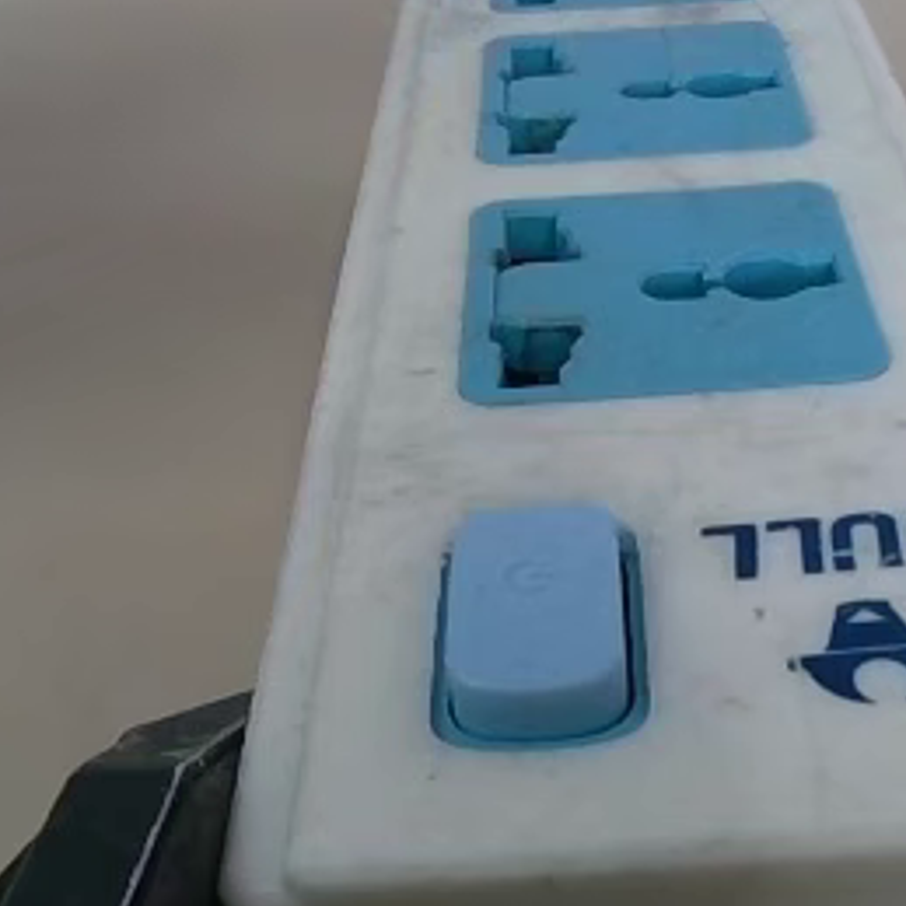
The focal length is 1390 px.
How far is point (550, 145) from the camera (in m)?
0.14
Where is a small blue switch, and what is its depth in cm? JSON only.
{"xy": [533, 645], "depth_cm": 7.7}
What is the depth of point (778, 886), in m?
0.07
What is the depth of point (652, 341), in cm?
10.6
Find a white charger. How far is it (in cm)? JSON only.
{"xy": [729, 767], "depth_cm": 7.5}
